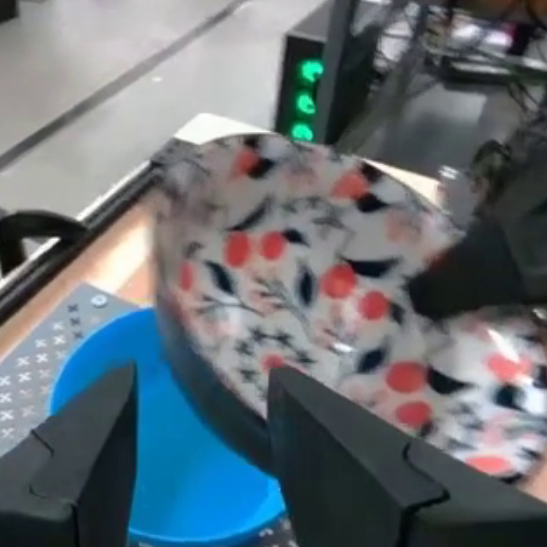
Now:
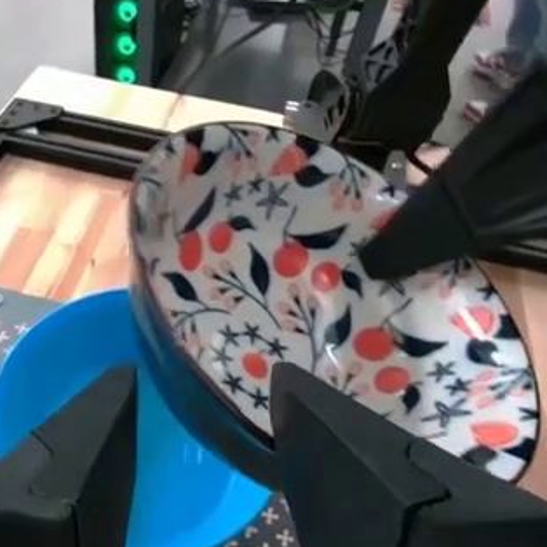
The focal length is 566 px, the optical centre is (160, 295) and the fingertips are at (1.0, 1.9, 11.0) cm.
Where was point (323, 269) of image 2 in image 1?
[369, 297]
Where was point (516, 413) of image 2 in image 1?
[519, 452]
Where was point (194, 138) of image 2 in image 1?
[251, 142]
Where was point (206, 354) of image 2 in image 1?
[228, 343]
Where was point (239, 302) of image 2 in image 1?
[277, 309]
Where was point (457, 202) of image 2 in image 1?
[509, 244]
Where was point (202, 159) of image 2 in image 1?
[258, 164]
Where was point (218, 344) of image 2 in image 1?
[244, 338]
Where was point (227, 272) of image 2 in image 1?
[272, 280]
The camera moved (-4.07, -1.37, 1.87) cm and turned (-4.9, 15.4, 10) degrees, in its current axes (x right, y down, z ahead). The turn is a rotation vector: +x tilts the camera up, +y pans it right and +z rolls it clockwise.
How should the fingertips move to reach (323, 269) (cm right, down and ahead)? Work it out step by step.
Same point in image 1: (369, 297)
Lens distortion: small
Without the rotation = (369, 297) rotated by (4.9, -15.4, -10) degrees = (203, 228)
Shift in x = 203 - 323 = -120 px
Pixels from centre = 203 - 160 = 43 px
Depth = (focal length * move right - pixels from centre * move ahead) / shift = (566 * (-4.07) - 43 * 1.87) / (-120) = (-2303.62 - 80.41) / (-120) = -2384.03 / (-120) = 19.9 cm
Right of the camera = (x - centre x) * depth / focal length = (323 - 160) * 19.9 / 566 = 5.7 cm
Down from the camera = (y - centre y) * depth / focal length = (269 - 295) * 19.9 / 566 = -0.9 cm
From the fingertips = (right, down, depth) - fingertips = (5.7, -0.9, 19.9) - (1.0, 1.9, 11.0) = (4.7, -2.8, 8.9) cm
Between the fingers? no
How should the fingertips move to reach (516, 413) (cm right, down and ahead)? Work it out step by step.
Same point in image 1: (519, 452)
Lens distortion: small
Without the rotation = (519, 452) rotated by (4.9, -15.4, -10) degrees = (344, 342)
Shift in x = 344 - 516 = -172 px
Pixels from centre = 344 - 160 = 184 px
Depth = (focal length * move right - pixels from centre * move ahead) / shift = (566 * (-4.07) - 184 * 1.87) / (-172) = (-2303.62 - 344.08) / (-172) = -2647.7 / (-172) = 15.4 cm
Right of the camera = (x - centre x) * depth / focal length = (516 - 160) * 15.4 / 566 = 9.7 cm
Down from the camera = (y - centre y) * depth / focal length = (413 - 295) * 15.4 / 566 = 3.2 cm
From the fingertips = (right, down, depth) - fingertips = (9.7, 3.2, 15.4) - (1.0, 1.9, 11.0) = (8.7, 1.3, 4.4) cm
Between the fingers? no
